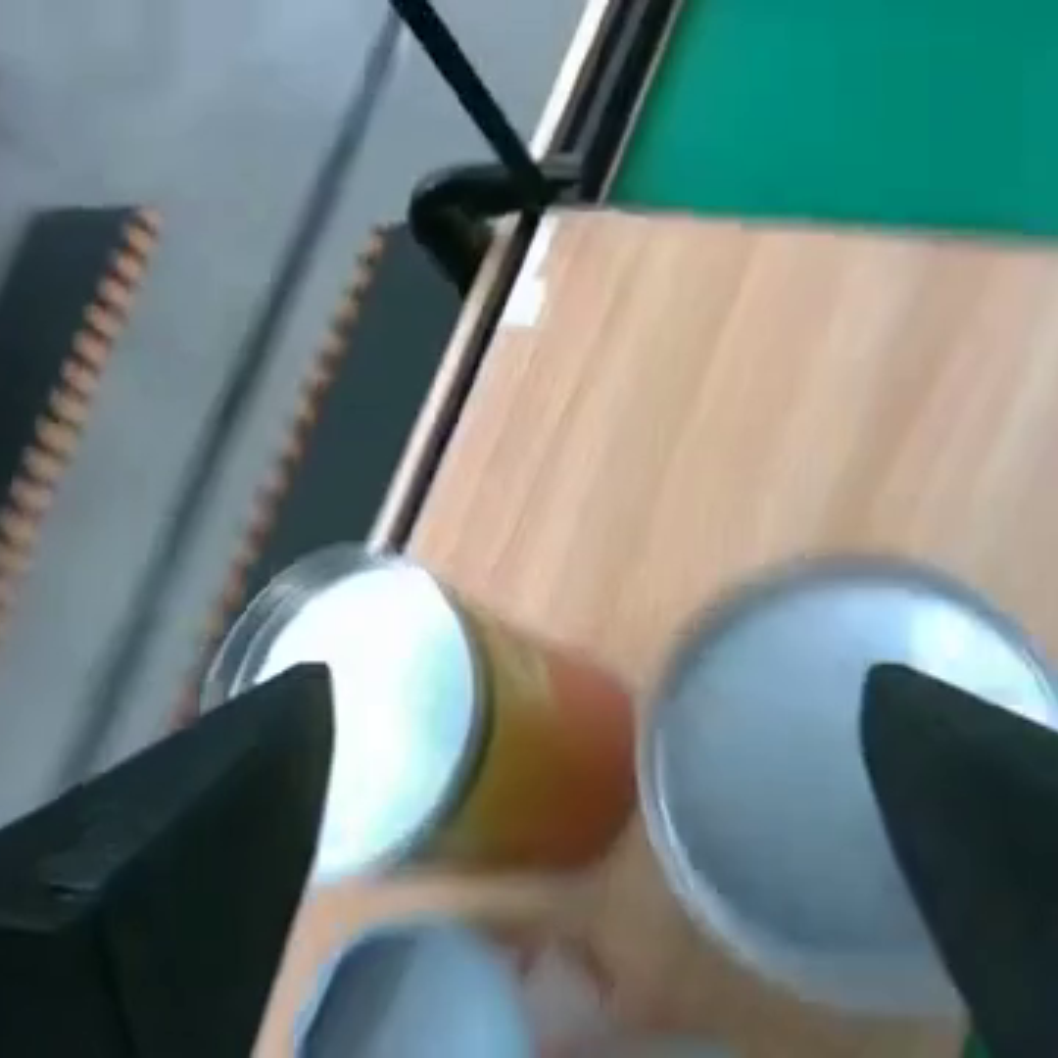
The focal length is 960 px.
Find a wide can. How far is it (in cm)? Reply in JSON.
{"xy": [483, 774], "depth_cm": 17.4}
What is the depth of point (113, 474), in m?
1.771
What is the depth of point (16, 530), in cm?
184.7
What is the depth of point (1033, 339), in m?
0.241
